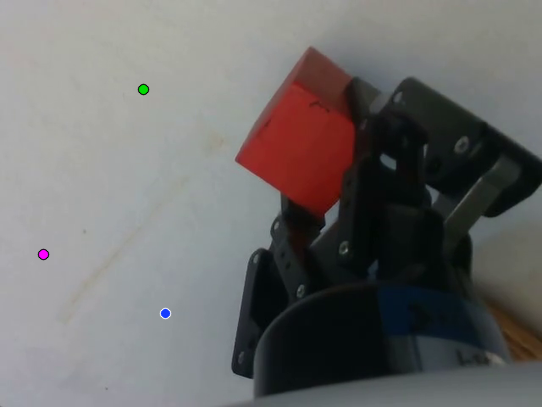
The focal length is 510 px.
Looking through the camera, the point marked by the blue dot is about 49.6 cm away.
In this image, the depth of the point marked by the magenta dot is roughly 48.1 cm.
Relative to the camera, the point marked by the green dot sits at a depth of 36.0 cm.
